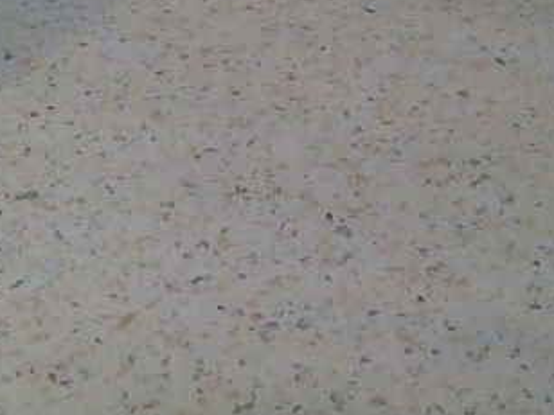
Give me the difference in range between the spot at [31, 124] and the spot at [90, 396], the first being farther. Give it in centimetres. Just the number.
6.4
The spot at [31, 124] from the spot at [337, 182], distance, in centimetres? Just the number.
10.9
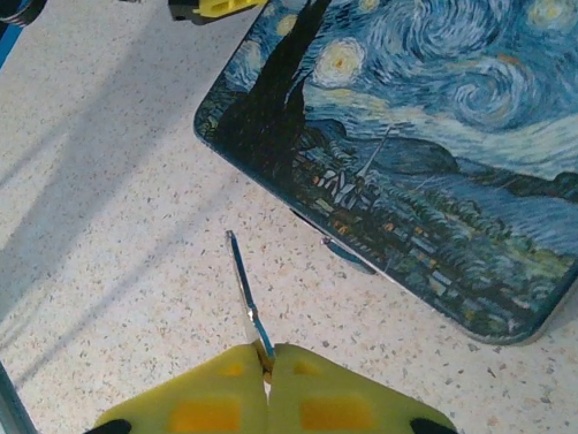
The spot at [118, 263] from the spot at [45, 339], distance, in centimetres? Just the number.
9.5
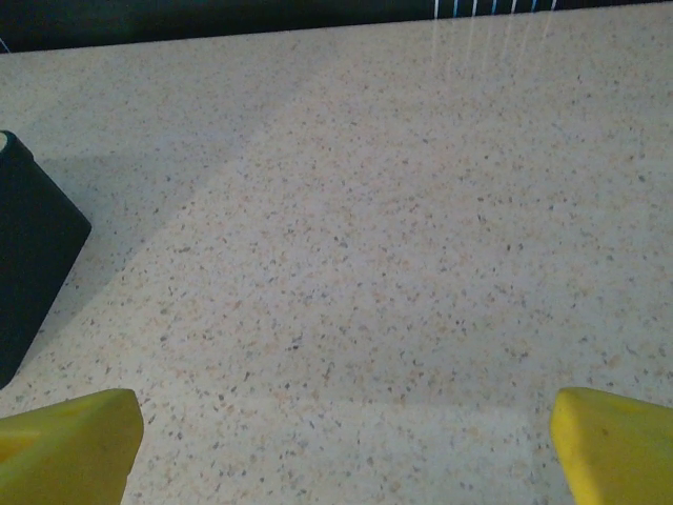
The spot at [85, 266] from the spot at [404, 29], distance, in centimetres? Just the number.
34.8
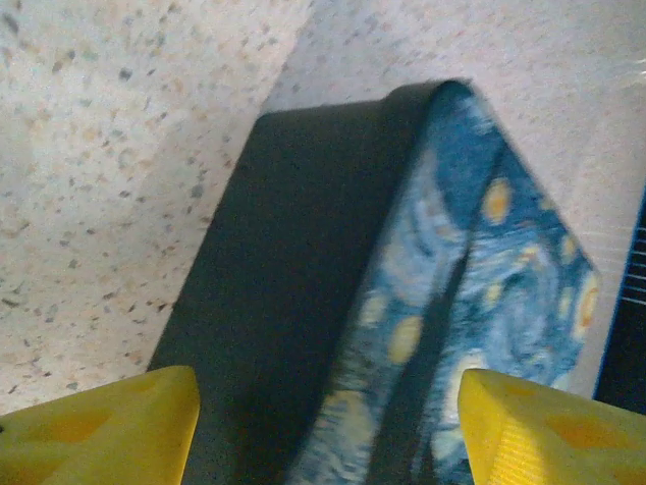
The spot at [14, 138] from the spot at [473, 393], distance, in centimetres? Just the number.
12.4
